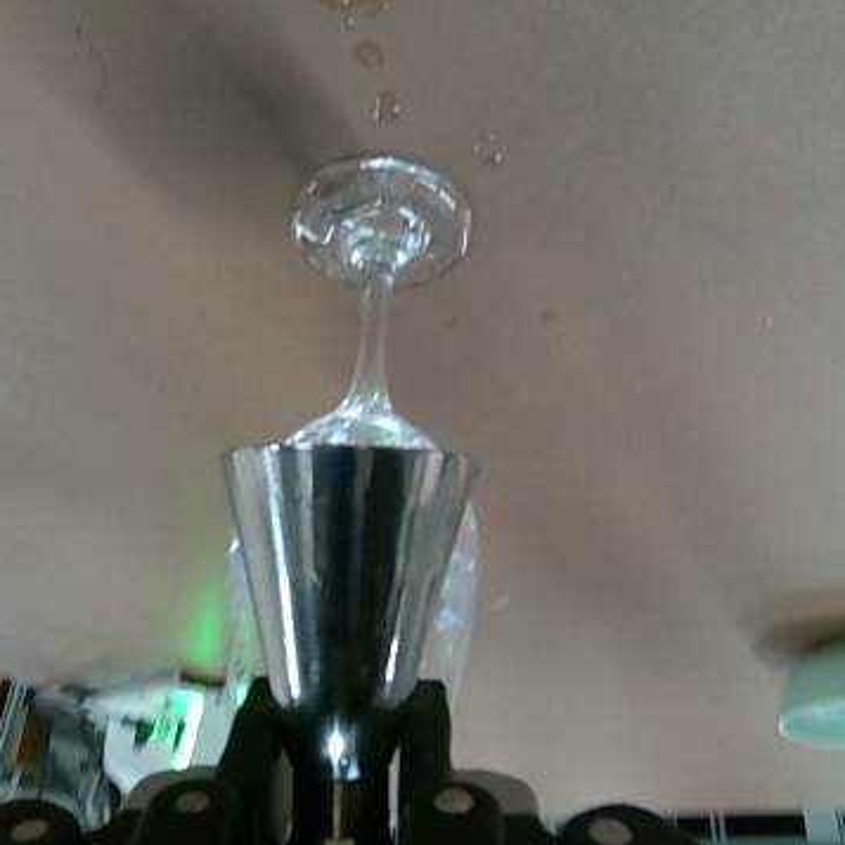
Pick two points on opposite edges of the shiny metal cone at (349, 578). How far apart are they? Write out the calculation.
True size ≈ 5.0 cm
Edge pixels: (349, 448), (349, 779)
Size in the image = 779 − 448 = 331 px
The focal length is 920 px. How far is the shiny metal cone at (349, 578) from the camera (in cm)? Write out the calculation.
Distance from the camera = focal length × true size ÷ size in the image = 920 × 5.0 ÷ 331 = 13.9 cm
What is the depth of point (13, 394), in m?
0.473
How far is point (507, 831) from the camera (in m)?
0.118
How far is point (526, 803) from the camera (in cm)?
12.2
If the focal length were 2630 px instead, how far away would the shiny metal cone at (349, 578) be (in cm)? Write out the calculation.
Distance from the camera = focal length × true size ÷ size in the image = 2630 × 5.0 ÷ 331 = 39.7 cm
